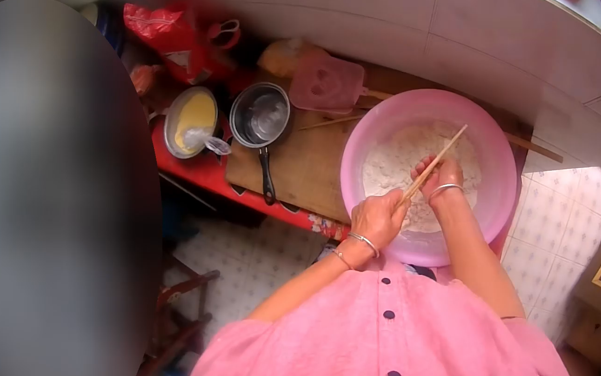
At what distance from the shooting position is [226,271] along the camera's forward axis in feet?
5.265

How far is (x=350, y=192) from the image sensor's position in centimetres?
52.9

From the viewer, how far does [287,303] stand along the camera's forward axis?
1.204ft

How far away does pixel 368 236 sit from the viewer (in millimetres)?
408

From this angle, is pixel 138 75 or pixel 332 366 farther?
pixel 138 75

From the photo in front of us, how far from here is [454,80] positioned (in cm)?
53.5

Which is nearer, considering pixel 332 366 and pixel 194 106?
pixel 332 366

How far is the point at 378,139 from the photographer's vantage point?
22.99 inches

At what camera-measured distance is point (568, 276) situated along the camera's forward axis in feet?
3.336

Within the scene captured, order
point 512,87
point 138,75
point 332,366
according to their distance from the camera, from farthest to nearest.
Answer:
point 138,75 → point 512,87 → point 332,366

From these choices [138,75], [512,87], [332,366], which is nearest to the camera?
[332,366]

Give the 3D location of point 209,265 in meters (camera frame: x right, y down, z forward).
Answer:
(-0.575, 0.455, 1.657)

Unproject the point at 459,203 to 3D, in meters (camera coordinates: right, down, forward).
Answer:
(0.240, 0.021, 0.389)

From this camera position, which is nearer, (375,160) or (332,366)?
(332,366)

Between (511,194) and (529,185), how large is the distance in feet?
3.167

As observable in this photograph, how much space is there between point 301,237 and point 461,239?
1114 mm

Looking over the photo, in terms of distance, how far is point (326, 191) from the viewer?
69.1cm

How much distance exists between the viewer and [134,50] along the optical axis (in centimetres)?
76.8

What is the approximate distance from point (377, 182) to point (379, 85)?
0.244m

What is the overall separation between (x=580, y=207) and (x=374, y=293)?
1.546m

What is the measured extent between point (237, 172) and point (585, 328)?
6.354 feet

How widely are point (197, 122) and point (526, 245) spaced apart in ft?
5.045

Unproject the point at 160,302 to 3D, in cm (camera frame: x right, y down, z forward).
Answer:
(-70.6, 51.7, 119.2)
